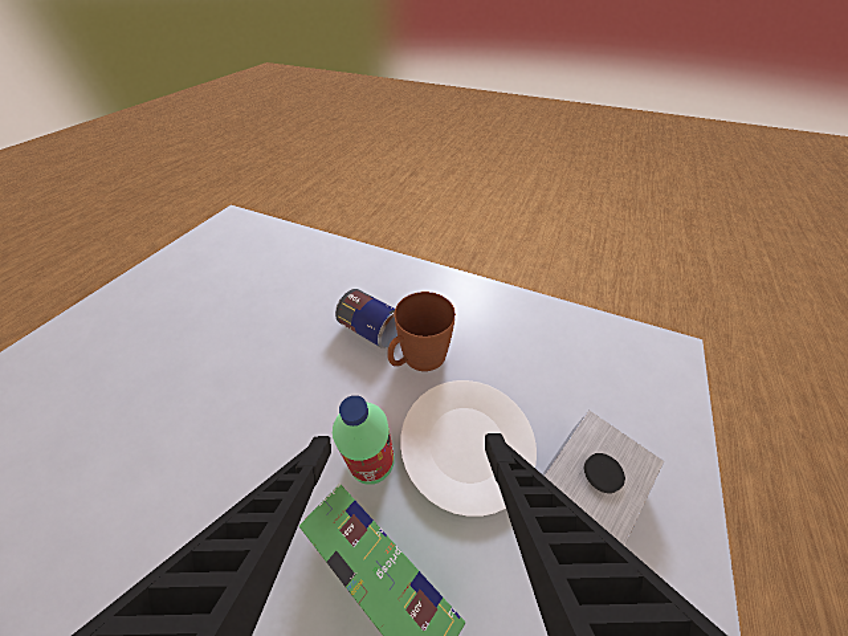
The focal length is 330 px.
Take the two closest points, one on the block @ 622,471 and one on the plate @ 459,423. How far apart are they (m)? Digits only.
0.006

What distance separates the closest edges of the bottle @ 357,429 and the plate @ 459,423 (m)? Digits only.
0.011

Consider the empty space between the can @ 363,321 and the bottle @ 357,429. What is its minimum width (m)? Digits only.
0.151

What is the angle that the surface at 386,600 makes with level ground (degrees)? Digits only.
0

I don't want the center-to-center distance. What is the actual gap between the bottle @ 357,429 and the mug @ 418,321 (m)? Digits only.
0.104

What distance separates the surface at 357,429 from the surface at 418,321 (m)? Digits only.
0.274

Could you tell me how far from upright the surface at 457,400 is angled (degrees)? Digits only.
69

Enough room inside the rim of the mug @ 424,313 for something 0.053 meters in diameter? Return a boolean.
True

